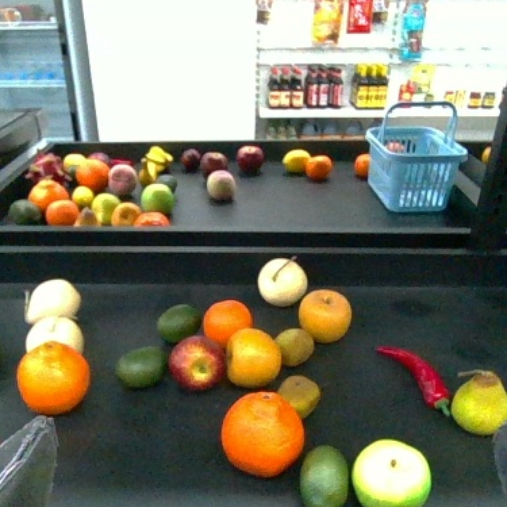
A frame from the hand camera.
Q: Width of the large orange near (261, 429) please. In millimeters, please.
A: about 97 mm
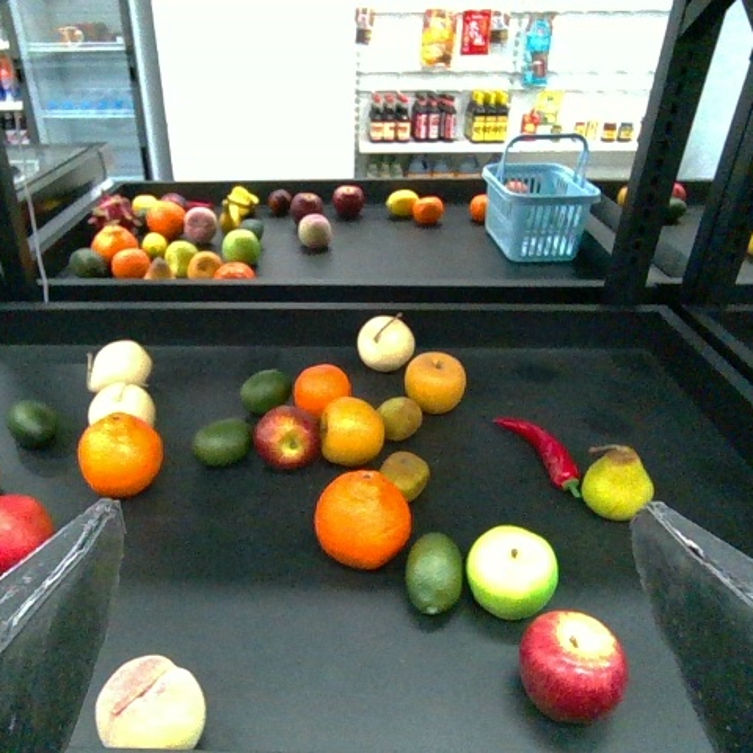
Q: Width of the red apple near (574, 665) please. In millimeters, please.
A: about 81 mm
